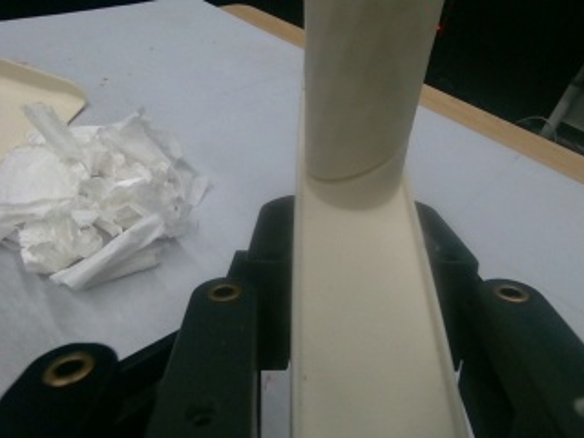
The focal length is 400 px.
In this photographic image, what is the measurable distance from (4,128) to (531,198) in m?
0.412

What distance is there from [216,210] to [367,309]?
20.1 centimetres

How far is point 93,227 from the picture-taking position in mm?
215

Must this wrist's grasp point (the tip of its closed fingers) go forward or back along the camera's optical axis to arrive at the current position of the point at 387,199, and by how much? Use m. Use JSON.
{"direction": "back", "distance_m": 0.019}

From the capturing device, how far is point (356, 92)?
76mm

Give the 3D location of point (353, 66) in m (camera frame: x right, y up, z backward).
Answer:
(0.011, 0.028, -0.072)

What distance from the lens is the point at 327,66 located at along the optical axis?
75 millimetres

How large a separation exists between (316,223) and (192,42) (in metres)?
0.440

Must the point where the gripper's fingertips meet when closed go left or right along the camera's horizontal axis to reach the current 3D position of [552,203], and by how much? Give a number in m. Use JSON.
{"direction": "right", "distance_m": 0.193}

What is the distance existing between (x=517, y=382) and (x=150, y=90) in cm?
38.4

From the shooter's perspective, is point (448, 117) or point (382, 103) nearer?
point (382, 103)

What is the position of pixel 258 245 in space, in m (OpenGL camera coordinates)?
(-0.007, -0.006, -0.087)

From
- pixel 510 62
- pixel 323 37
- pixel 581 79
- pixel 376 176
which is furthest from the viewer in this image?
pixel 510 62

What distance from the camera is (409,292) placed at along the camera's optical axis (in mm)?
76

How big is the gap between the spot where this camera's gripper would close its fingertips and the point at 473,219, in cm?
20.6

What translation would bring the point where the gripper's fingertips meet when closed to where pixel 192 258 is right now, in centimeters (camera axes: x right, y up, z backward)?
(-7.2, -1.4, -12.1)

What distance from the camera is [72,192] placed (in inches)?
8.95

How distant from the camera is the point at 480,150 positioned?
0.352 meters

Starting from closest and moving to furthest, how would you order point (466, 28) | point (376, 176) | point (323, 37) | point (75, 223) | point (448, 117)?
1. point (323, 37)
2. point (376, 176)
3. point (75, 223)
4. point (448, 117)
5. point (466, 28)

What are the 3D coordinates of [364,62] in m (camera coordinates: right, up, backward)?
(0.013, 0.028, -0.071)

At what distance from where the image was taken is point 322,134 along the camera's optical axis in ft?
0.287

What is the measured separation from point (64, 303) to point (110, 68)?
0.910 ft

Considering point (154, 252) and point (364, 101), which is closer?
point (364, 101)

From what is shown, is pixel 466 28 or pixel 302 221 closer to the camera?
pixel 302 221

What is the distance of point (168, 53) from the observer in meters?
0.435

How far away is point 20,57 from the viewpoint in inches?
15.48

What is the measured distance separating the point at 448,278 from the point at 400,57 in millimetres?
44
